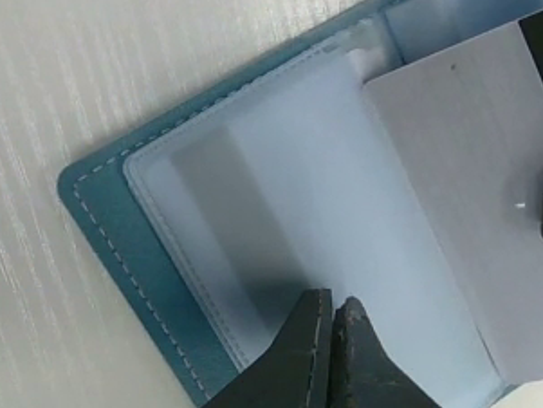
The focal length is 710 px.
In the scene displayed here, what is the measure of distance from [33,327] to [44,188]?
0.092 ft

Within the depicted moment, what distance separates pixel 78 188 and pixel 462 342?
0.309ft

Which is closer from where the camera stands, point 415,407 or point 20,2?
point 415,407

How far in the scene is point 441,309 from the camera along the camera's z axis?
16.2cm

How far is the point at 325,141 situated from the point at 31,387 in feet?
0.257

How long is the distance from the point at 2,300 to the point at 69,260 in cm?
1.5

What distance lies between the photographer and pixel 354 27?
150mm

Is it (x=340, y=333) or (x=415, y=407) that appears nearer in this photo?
(x=415, y=407)

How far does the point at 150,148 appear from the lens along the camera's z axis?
14.3cm

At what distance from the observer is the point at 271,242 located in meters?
0.151

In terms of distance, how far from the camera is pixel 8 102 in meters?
0.135

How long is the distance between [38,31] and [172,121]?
29 millimetres

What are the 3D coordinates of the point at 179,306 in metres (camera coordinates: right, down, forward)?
(-0.019, 0.022, 0.150)

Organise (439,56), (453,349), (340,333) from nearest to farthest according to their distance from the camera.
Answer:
(340,333) < (439,56) < (453,349)

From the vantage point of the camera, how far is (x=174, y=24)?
0.463ft

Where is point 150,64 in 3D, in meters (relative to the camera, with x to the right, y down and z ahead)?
(-0.023, -0.027, 0.141)

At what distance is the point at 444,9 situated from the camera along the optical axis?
0.500 ft

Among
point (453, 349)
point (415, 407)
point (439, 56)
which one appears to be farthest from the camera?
point (453, 349)

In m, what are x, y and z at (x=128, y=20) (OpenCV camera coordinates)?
(-0.027, -0.035, 0.139)

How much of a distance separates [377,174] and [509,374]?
61 millimetres

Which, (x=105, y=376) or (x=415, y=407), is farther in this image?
(x=105, y=376)

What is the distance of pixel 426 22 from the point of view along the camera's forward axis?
152 millimetres

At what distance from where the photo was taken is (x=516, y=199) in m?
0.147
